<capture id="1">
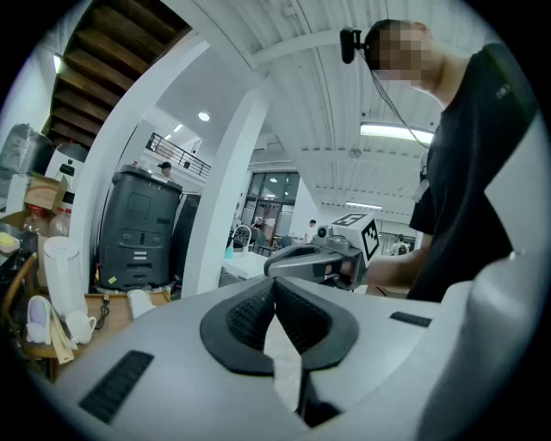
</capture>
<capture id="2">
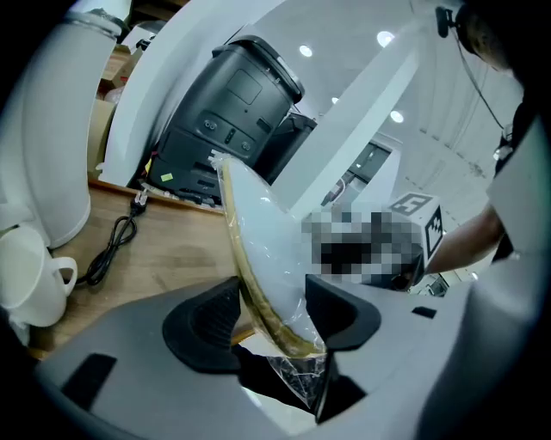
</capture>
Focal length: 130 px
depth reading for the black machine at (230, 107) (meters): 0.50
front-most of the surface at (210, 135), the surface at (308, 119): surface at (210, 135)
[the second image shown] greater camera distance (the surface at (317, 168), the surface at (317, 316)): surface at (317, 168)
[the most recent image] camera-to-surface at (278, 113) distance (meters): 0.66
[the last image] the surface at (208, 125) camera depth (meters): 0.51
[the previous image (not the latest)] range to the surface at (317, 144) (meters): 2.32
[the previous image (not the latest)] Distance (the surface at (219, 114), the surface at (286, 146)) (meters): 2.69
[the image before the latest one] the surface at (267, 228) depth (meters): 6.46
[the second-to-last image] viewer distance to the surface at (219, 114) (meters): 3.18
